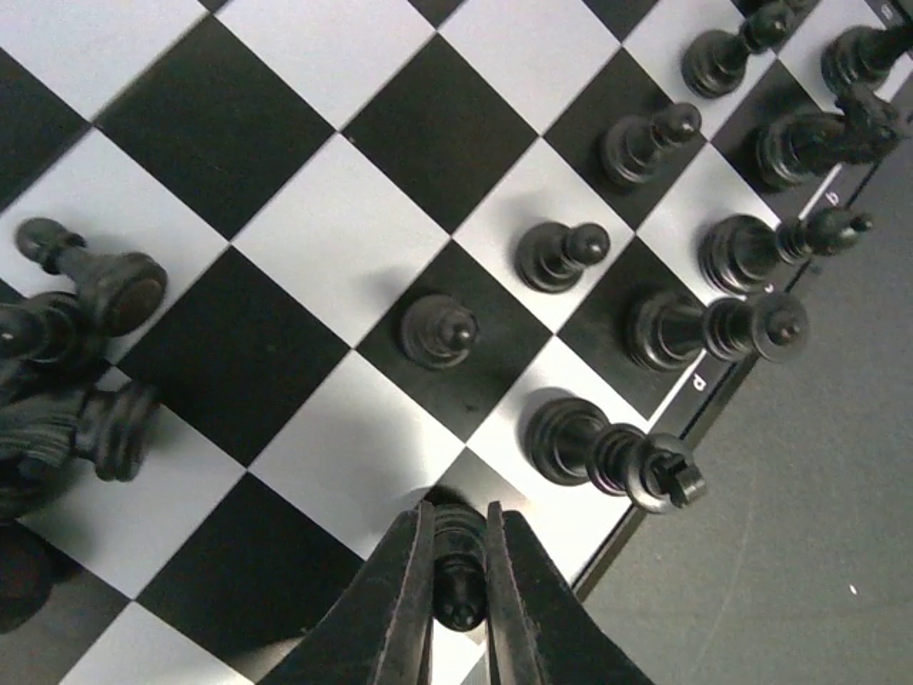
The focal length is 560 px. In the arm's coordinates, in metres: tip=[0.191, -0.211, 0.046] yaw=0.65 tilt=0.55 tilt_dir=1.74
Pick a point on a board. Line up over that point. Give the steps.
Board: at (324, 163)
Spot straight below the gripper: (457, 534)
Error right in the image ≈ -0.024 m
Error up in the image ≈ 0.071 m
Image right, in the arm's axes = (cos(yaw), sin(yaw)) = (cos(0.65), sin(0.65)) = (0.796, 0.605)
Image up, in the arm's axes = (-sin(yaw), cos(yaw)) = (-0.605, 0.796)
Move = error right · image right + error up · image up = -0.024 · (0.796, 0.605) + 0.071 · (-0.605, 0.796) = (-0.062, 0.042) m
New position = tip + move = (0.191, -0.211) + (-0.062, 0.042) = (0.129, -0.169) m
Length of the move = √((-0.062)² + 0.042²) = 0.075 m
Lined up to begin with (within 0.02 m)? 0.075 ≥ 0.02, so no
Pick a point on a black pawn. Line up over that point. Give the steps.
Black pawn: at (119, 286)
Spot straight below the gripper: (457, 534)
Error right in the image ≈ -0.057 m
Error up in the image ≈ 0.043 m
Image right, in the arm's axes = (cos(yaw), sin(yaw)) = (cos(0.65), sin(0.65)) = (0.796, 0.605)
Image up, in the arm's axes = (-sin(yaw), cos(yaw)) = (-0.605, 0.796)
Move = error right · image right + error up · image up = -0.057 · (0.796, 0.605) + 0.043 · (-0.605, 0.796) = (-0.071, 0.000) m
New position = tip + move = (0.191, -0.211) + (-0.071, 0.000) = (0.120, -0.211) m
Length of the move = √((-0.071)² + 0.000²) = 0.071 m
Lined up to begin with (within 0.02 m)? 0.071 ≥ 0.02, so no
